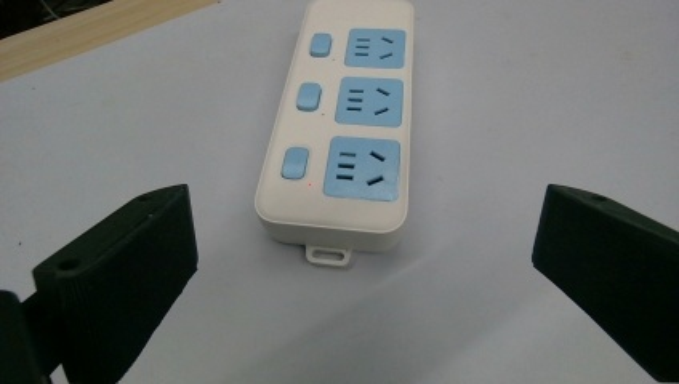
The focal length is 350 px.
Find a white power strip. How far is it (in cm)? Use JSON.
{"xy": [330, 199], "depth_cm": 15.8}
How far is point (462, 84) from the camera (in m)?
0.23
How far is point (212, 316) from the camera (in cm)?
16.5
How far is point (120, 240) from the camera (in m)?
0.07
